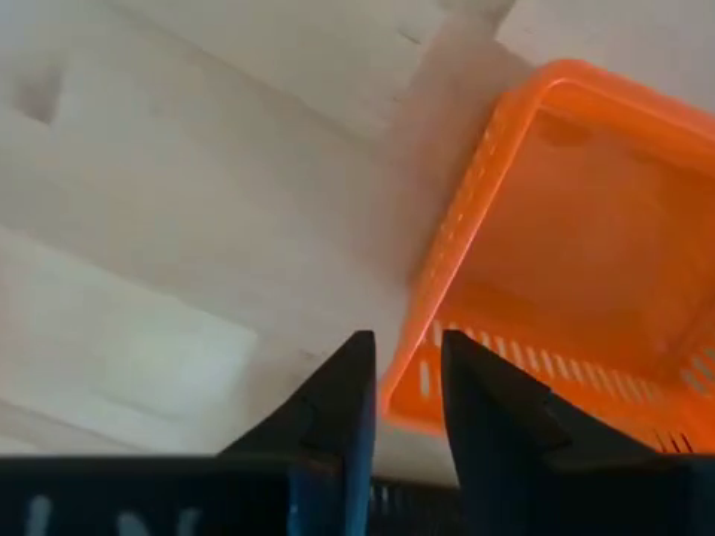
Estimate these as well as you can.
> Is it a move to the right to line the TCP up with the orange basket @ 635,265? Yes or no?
yes
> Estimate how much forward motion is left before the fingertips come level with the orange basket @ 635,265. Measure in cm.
around 7.1 cm
